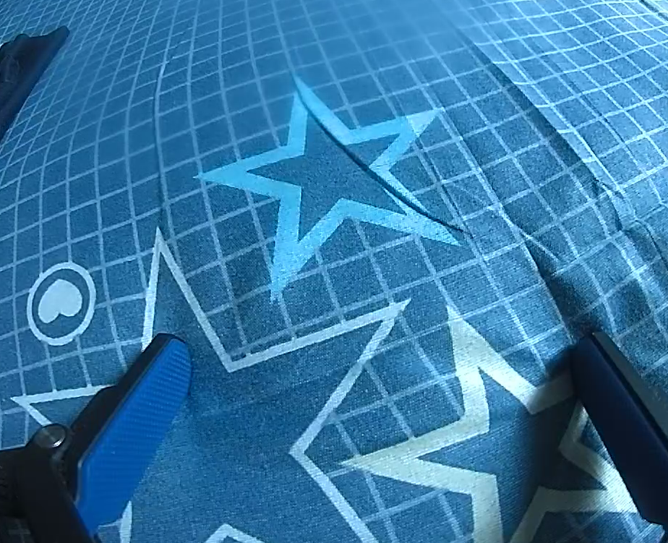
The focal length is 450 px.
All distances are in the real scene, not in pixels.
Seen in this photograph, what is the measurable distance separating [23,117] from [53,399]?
149 mm

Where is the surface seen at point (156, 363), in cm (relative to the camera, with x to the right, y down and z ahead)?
(-4.1, 2.2, 9.6)

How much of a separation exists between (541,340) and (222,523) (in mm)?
89

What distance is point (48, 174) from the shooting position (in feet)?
0.487

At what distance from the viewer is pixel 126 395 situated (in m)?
0.084

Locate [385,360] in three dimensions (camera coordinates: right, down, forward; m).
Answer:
(0.012, 0.021, 0.104)

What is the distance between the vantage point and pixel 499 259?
111mm

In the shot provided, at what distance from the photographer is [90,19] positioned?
214 mm

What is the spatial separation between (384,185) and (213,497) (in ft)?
0.314

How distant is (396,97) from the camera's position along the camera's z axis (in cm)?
14.1

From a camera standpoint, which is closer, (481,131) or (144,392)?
(144,392)

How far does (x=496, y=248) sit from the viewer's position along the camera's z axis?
0.112m

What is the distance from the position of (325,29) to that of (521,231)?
4.66 inches

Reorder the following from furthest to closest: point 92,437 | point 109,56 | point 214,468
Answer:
point 109,56
point 214,468
point 92,437

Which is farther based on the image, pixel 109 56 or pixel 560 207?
pixel 109 56

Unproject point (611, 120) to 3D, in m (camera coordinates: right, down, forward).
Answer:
(0.096, -0.051, 0.126)

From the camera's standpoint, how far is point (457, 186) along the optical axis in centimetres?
12.3

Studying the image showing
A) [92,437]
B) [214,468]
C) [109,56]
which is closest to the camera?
[92,437]

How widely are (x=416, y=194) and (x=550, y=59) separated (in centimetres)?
8.6

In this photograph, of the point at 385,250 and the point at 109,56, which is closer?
the point at 385,250

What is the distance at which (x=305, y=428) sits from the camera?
0.100 meters

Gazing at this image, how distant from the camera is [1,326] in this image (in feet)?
0.394

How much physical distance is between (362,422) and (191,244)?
0.069 m
